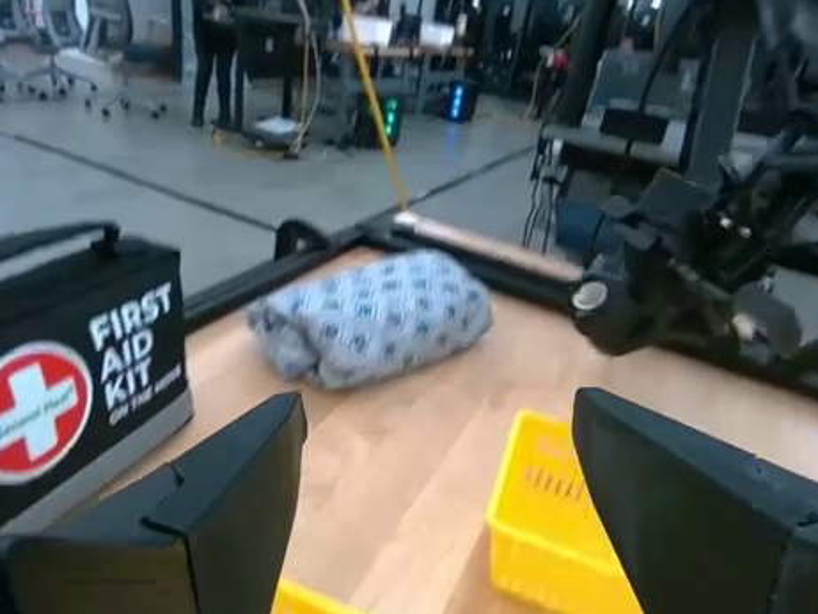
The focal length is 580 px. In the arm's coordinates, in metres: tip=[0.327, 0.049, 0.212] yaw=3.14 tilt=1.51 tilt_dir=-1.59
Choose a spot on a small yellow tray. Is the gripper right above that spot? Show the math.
Small yellow tray: pixel (554, 565)
Going straight down, the gripper lands: below the picture
Error right in the picture ≈ 0.107 m
Error up in the picture ≈ 0.123 m
Picture right, in the arm's axes = (cos(yaw), sin(yaw)) = (cos(3.14), sin(3.14)) = (-1.000, 0.002)
Picture up, in the arm's axes = (-sin(yaw), cos(yaw)) = (-0.002, -1.000)
Move = error right × picture right + error up × picture up = 0.107 × (-1.000, 0.002) + 0.123 × (-0.002, -1.000) = (-0.107, -0.123) m
New position = tip + move = (0.327, 0.049) + (-0.107, -0.123) = (0.220, -0.074) m
Length of the move = √((-0.107)² + (-0.123)²) = 0.163 m
Lined up (within 0.02 m)? 0.163 ≥ 0.02, so no
